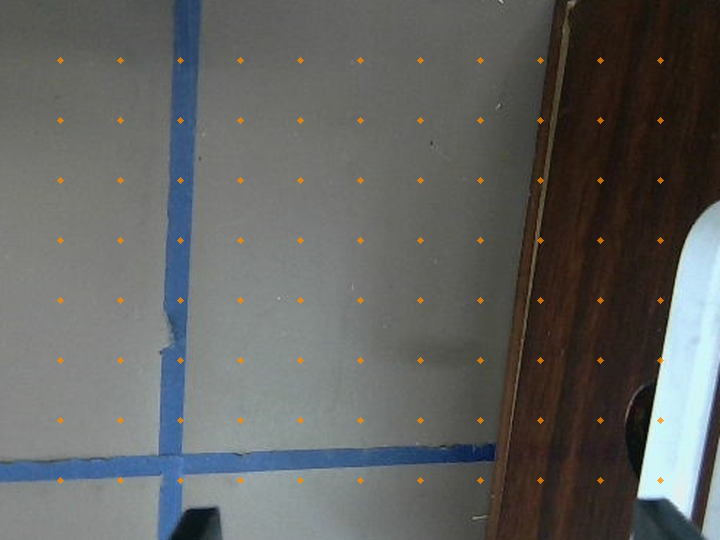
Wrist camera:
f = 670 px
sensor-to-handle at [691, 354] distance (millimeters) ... 165
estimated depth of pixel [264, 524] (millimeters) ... 324
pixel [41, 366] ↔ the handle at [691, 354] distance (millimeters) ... 247
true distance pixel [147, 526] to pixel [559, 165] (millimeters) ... 248
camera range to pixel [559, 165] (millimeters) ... 298
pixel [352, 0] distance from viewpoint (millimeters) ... 287
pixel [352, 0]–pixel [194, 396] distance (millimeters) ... 187
